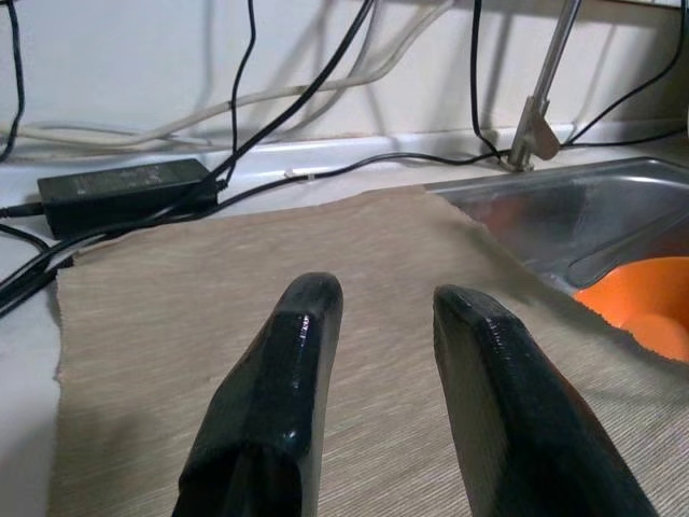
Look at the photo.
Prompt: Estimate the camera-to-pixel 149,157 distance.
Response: 40.0 cm

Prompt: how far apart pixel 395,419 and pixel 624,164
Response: 61.1 cm

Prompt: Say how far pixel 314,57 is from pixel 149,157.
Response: 19.1 cm

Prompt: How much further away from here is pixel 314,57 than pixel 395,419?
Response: 21.4 cm

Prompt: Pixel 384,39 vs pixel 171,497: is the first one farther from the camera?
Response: yes

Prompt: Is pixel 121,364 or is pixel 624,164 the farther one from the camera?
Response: pixel 624,164

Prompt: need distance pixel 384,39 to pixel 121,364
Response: 41.1 cm

